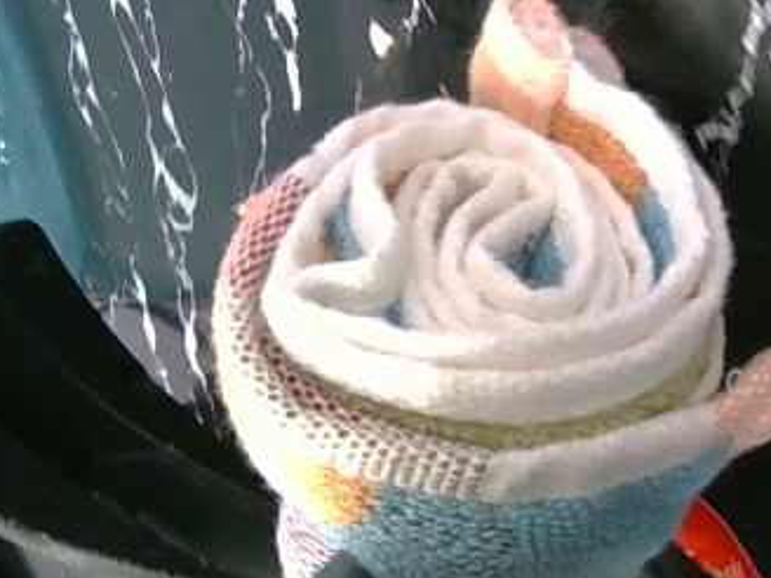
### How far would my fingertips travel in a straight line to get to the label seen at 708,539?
3.2 cm.

